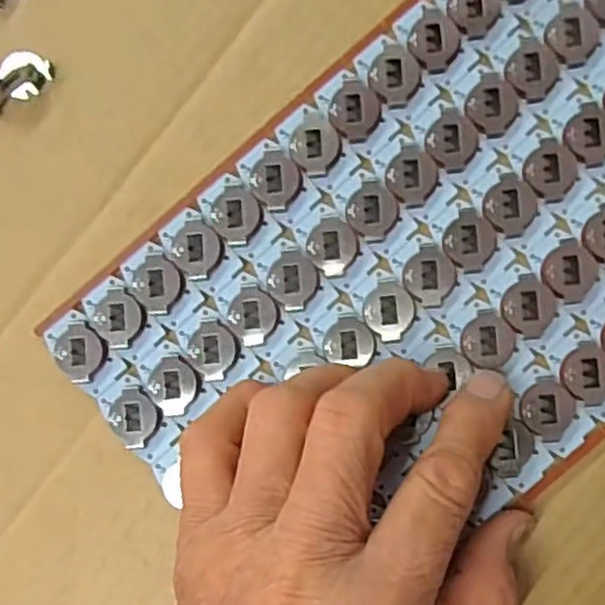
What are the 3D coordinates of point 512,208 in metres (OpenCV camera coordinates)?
(0.071, -0.031, 0.242)

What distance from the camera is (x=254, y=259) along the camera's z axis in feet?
0.84

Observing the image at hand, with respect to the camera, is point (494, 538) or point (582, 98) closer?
point (494, 538)

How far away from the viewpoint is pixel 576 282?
234 mm

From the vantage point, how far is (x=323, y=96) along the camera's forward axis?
0.26m

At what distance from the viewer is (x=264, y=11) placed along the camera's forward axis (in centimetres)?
27.4

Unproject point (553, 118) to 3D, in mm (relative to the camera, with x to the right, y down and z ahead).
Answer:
(86, -62, 248)

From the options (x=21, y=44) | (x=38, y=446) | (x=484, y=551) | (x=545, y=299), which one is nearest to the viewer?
(x=484, y=551)

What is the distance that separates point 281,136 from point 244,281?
0.05 m

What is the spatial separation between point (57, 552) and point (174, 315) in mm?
93

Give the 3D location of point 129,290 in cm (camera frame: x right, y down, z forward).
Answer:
(-5.9, -0.3, 25.8)

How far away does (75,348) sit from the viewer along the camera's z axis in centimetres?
25.6

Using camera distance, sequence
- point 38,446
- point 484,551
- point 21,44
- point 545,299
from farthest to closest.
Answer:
point 21,44 → point 38,446 → point 545,299 → point 484,551

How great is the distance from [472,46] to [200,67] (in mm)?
97

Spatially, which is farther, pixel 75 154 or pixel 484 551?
pixel 75 154

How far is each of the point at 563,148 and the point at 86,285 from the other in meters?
0.17

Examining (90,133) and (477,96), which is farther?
(90,133)

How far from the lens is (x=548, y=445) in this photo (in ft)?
0.75

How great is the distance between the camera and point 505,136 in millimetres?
249

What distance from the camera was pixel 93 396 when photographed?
25.4cm

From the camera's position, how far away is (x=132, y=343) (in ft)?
0.83

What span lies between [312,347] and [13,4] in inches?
6.58

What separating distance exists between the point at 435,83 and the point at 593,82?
0.177ft
